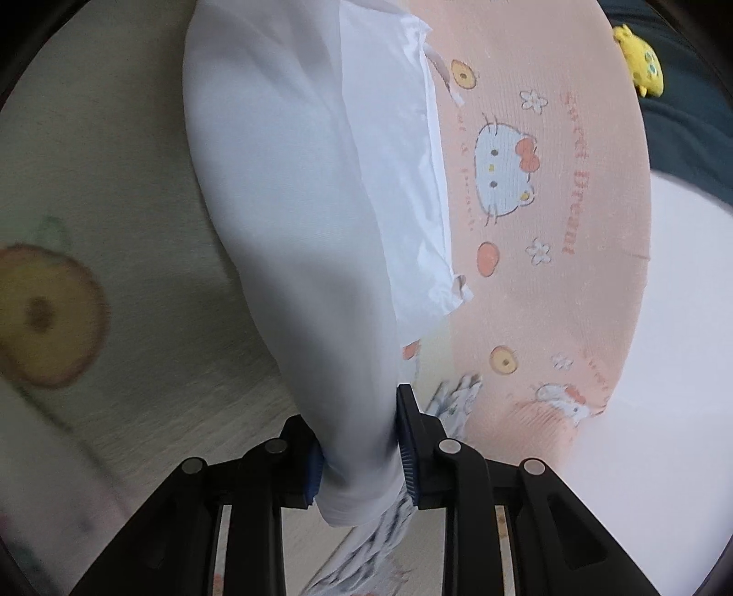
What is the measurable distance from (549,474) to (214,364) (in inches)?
4.71

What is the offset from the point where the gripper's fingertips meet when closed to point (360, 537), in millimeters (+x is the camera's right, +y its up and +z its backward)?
(-8, -196, -96)

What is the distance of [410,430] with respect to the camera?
0.277ft

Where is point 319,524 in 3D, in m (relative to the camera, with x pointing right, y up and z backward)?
(-0.036, -0.162, -0.169)

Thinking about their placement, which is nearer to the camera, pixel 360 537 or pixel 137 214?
pixel 137 214

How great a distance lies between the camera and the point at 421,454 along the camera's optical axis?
7.3 centimetres

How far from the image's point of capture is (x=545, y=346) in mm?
592

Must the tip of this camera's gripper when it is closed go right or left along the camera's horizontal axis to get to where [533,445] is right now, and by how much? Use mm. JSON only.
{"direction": "right", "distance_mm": 338}

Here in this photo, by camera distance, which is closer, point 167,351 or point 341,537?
point 167,351

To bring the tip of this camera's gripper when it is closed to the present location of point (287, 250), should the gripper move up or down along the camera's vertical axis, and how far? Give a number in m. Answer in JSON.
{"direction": "up", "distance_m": 0.054}

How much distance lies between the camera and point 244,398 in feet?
0.37

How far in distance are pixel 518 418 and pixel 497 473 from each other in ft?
1.92

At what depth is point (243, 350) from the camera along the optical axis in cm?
11.0

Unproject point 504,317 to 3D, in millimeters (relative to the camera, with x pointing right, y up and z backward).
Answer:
(316, -12, -596)

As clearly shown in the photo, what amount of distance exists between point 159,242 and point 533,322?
2.317ft

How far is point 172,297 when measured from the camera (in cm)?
8.1

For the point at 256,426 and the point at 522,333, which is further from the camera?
the point at 522,333

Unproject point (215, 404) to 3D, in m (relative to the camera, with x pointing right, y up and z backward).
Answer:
(-0.062, -0.038, -0.100)

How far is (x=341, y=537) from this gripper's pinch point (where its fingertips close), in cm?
18.4

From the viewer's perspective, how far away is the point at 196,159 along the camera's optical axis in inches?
2.40

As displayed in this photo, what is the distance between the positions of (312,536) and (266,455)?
16.1cm

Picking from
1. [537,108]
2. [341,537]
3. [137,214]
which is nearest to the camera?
[137,214]

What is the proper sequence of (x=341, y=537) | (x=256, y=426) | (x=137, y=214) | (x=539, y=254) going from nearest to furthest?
(x=137, y=214)
(x=256, y=426)
(x=341, y=537)
(x=539, y=254)

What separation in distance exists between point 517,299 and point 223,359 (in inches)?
25.25

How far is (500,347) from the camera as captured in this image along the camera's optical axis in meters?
0.60

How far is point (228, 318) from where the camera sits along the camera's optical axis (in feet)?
0.34

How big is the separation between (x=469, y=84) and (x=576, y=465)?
2.472 ft
